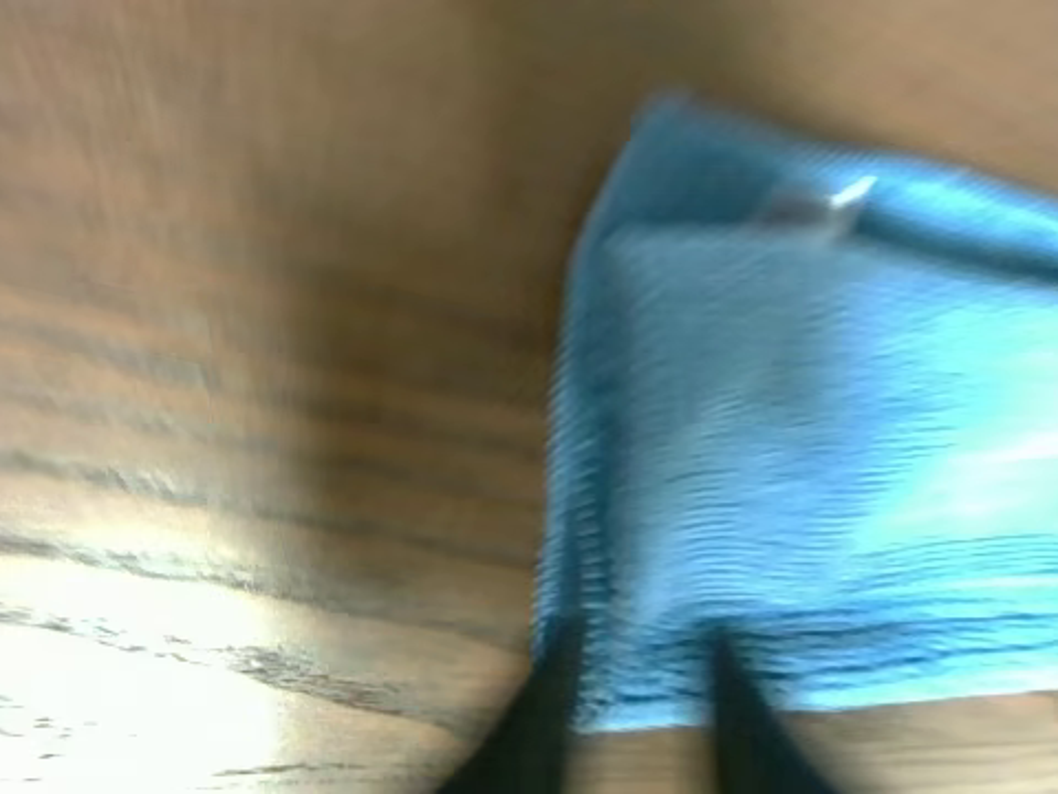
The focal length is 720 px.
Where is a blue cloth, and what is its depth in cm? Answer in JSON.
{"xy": [946, 433], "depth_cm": 17.1}
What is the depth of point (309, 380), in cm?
12.7
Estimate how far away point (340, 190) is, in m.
0.13
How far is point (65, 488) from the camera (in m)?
0.12
